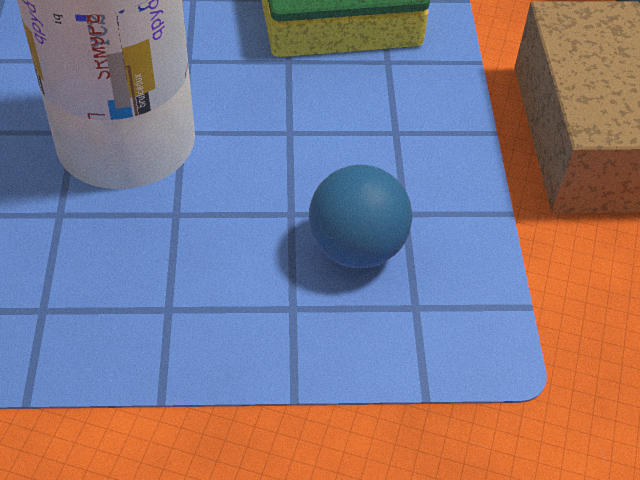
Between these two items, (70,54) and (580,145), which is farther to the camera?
(580,145)

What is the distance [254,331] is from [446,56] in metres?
0.18

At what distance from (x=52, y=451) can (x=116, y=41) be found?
0.14 m

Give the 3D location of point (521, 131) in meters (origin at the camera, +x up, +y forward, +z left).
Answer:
(0.049, 0.433, -0.090)

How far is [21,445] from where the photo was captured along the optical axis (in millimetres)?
329

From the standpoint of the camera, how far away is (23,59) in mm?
450

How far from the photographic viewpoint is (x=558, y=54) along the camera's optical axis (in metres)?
0.41

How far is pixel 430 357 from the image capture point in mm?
355

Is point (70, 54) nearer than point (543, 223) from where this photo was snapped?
Yes

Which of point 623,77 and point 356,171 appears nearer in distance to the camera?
point 356,171

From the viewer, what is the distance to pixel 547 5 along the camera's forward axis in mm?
426

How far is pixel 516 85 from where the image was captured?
45.2 centimetres

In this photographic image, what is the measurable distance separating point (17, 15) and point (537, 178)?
26.0 cm

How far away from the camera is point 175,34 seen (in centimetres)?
36.2

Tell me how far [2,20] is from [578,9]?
27.1 centimetres

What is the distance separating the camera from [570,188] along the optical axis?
1.279ft

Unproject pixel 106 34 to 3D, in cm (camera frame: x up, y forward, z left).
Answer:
(7.2, 33.9, 7.5)
